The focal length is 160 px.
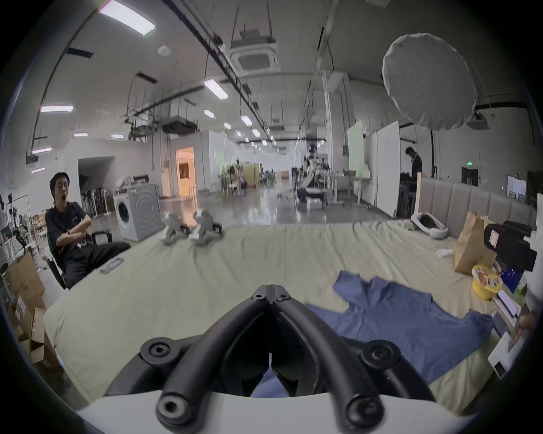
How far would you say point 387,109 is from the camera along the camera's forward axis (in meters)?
4.665

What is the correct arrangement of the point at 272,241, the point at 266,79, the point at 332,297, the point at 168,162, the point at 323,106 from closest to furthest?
the point at 332,297
the point at 272,241
the point at 266,79
the point at 323,106
the point at 168,162

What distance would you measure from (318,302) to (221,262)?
398mm

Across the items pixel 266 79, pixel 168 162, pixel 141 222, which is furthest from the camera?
pixel 168 162

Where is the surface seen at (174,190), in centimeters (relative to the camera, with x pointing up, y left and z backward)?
(126.3, 443.1, -646.1)

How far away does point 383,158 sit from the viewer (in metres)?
2.610

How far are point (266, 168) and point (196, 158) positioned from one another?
10.426ft

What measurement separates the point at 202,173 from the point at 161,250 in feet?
21.679

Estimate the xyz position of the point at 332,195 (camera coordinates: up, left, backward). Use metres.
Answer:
(0.667, -1.789, -4.473)

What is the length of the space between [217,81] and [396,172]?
15.836 feet

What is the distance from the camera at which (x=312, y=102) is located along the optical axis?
550.4cm

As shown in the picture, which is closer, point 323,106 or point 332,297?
point 332,297

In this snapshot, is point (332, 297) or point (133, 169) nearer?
point (332, 297)

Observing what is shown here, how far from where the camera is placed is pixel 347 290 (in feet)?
1.362

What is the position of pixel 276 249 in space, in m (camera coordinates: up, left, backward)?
(-0.141, -0.021, -0.711)

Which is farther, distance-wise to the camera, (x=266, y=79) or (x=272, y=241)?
(x=266, y=79)

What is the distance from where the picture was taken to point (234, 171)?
6007mm

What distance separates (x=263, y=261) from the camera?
1.995ft

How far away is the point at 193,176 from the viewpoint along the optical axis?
21.502 feet

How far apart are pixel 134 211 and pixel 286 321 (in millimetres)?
2555

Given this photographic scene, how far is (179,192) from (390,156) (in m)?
7.581

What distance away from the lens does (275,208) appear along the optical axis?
3731 millimetres

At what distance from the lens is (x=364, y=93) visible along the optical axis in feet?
15.215
